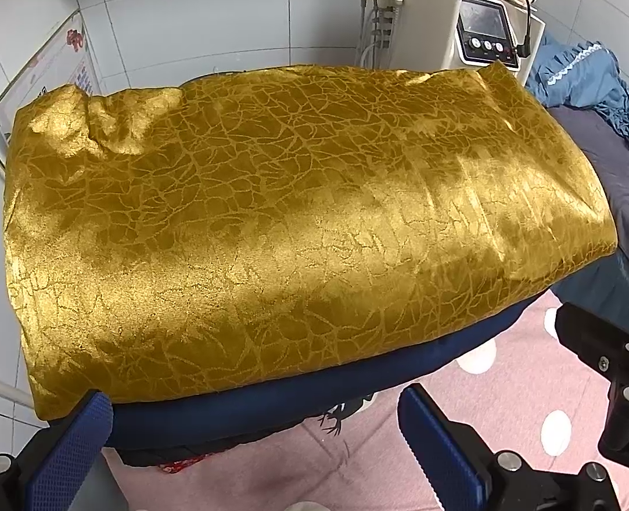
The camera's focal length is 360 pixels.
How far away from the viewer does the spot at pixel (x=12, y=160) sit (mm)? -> 142
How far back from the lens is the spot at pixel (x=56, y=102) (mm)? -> 161
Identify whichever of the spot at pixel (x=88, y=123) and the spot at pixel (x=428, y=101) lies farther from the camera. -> spot at pixel (x=428, y=101)
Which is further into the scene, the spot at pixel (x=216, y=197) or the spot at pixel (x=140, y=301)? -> spot at pixel (x=216, y=197)
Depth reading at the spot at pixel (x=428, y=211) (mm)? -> 181
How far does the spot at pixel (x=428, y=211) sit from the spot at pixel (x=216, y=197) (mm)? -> 108
